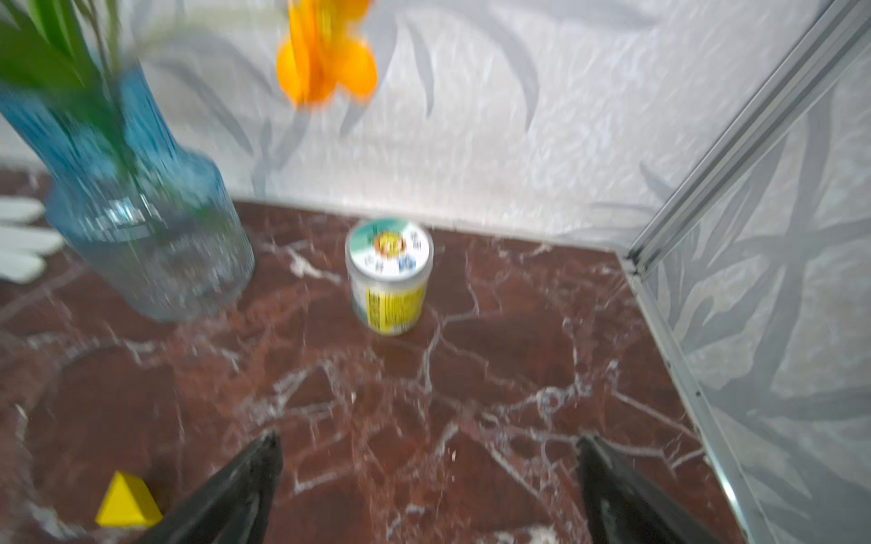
the wedge near (126,502) lateral displacement from the jaws: Left 204 millimetres
Wrist image vertical direction from the gripper's centerline for the wedge near (126,502): Down
tool tip to the wedge near (126,502) along axis: 55 millimetres
